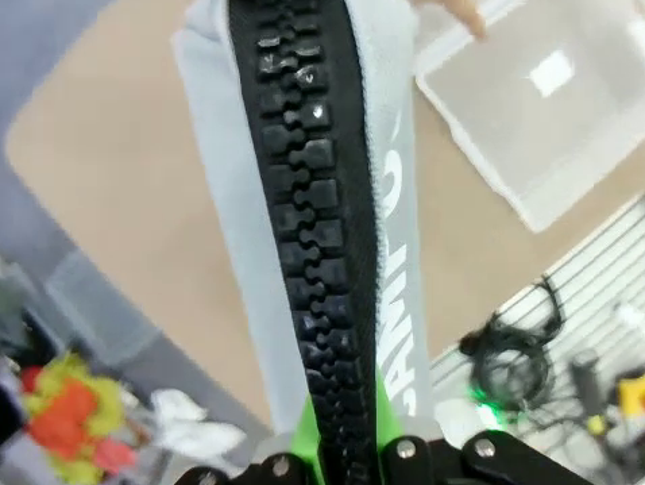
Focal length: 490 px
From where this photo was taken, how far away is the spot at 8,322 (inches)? Roughly 55.1 in from the viewpoint.
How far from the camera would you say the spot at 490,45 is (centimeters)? I'd say 50.2 cm.
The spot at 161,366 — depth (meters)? Roughly 1.658 m from the viewpoint.
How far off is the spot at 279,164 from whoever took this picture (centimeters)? Estimated at 9.2 cm.
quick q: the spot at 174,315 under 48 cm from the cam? No.
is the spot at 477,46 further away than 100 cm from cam No.
